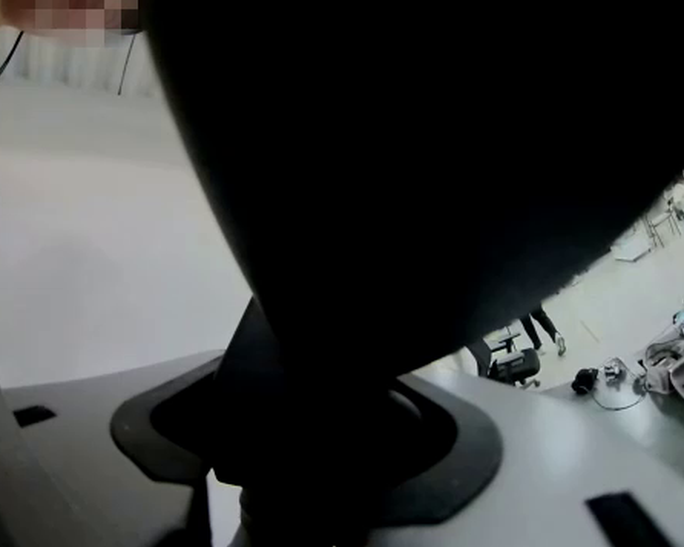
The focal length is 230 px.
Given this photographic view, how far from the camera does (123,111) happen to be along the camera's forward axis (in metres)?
0.68

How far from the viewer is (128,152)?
2.190 ft

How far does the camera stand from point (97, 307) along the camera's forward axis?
451mm

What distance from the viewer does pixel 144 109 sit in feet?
2.58

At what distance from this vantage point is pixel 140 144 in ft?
2.39

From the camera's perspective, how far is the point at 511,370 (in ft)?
5.80

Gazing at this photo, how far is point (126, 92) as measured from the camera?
699 mm

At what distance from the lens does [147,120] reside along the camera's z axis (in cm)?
79.0
